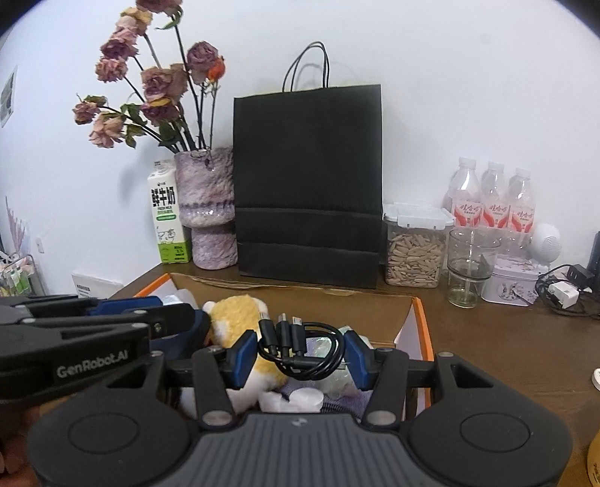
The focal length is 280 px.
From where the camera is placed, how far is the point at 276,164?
1.399 feet

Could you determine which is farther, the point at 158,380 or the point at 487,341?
the point at 487,341

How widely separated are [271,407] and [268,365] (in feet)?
0.16

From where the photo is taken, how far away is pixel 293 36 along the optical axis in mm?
405

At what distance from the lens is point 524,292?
0.35 meters

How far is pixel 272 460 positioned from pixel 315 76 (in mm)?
568

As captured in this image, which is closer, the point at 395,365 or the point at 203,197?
the point at 395,365

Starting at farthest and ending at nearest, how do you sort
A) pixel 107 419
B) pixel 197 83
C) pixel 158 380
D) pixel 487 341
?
pixel 197 83 → pixel 487 341 → pixel 158 380 → pixel 107 419

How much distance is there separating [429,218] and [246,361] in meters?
0.38

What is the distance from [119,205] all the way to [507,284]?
98.0cm

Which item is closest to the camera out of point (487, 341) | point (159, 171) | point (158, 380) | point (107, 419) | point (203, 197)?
point (107, 419)

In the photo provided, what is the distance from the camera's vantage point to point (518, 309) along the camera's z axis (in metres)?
0.36

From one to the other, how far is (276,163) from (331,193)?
0.332 feet

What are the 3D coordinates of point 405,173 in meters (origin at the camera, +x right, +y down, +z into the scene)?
(0.194, -0.181, 0.472)

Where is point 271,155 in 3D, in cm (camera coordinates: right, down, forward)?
(-4.8, -18.6, 42.3)

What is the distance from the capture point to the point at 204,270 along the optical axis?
0.55m

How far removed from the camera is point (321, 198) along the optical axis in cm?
42.7

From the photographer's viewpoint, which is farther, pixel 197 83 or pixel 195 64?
pixel 197 83

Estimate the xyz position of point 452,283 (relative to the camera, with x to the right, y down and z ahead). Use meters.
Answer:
(0.241, 0.020, 0.398)

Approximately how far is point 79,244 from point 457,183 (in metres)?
1.23

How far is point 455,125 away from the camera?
403 mm

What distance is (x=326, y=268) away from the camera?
1.532 feet

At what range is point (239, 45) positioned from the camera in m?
0.43
